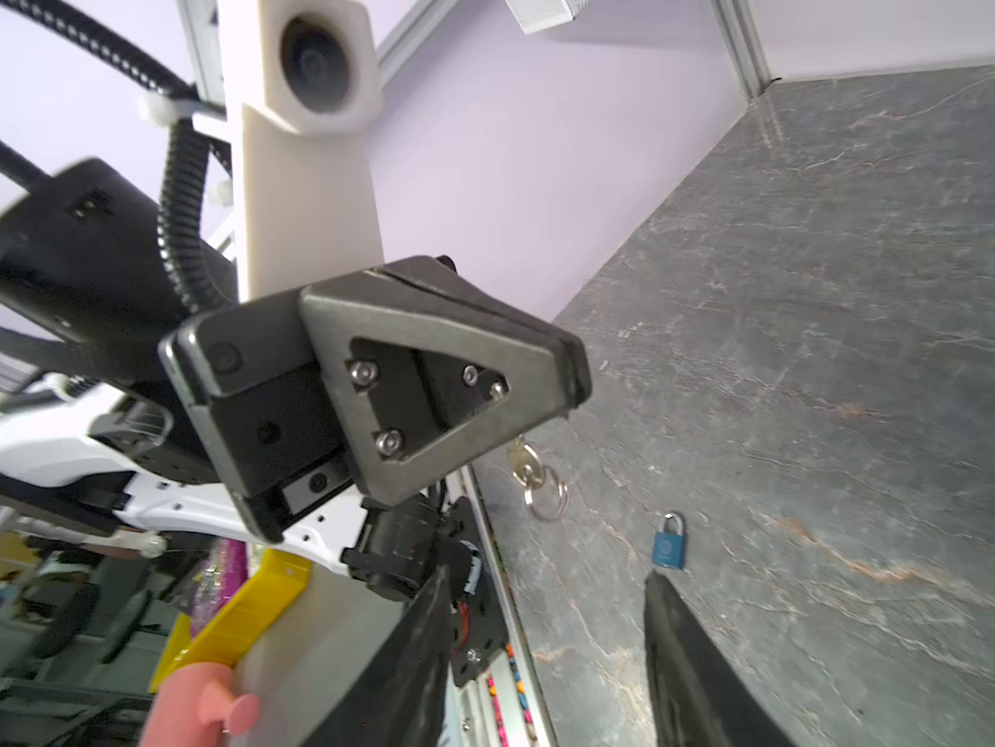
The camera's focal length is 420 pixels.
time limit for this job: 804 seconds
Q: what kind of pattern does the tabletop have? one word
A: marbled
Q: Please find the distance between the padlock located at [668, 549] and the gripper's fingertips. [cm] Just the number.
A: 29.6
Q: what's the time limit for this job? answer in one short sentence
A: the time limit is 804 seconds.
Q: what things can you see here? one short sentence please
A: there's a robot arm with a dark gripper, a key on a ring, a blue padlock, a grey tabletop, and some yellow and pink items off to the side.
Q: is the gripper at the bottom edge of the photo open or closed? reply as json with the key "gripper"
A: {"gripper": "open"}
